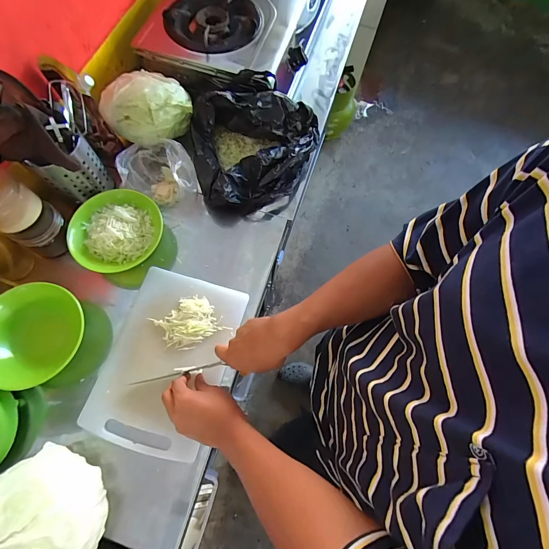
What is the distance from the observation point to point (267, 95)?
2.023 ft

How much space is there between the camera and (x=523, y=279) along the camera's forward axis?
0.21m

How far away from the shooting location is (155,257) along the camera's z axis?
24.02 inches

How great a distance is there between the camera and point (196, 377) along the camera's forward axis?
533 mm

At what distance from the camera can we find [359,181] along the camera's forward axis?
1.63 m

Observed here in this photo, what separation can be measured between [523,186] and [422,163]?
1642 millimetres

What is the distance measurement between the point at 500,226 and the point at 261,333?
0.31 meters

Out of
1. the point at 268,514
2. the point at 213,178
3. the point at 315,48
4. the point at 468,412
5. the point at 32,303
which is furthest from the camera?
the point at 315,48

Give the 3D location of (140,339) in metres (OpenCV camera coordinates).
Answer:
(-0.245, 0.119, 0.555)

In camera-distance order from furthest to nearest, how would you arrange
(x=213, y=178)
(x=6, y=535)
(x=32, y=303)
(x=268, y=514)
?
(x=213, y=178) → (x=32, y=303) → (x=6, y=535) → (x=268, y=514)

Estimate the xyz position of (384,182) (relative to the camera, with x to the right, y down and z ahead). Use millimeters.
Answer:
(592, -496, 1630)

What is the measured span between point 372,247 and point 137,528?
1.36m

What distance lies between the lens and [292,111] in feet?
2.12

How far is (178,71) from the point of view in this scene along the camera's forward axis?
0.69 m

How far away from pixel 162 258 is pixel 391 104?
1.80 meters

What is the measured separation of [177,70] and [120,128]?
0.652 feet

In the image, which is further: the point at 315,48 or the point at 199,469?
the point at 315,48

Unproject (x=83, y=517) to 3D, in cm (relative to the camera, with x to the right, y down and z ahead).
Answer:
(-26.6, 33.7, 42.2)

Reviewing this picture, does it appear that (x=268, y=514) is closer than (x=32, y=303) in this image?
Yes

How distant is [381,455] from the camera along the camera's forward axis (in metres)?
0.29

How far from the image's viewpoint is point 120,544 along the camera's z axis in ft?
1.52

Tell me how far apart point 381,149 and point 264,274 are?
140.6 centimetres

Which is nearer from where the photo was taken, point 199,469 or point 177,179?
point 199,469
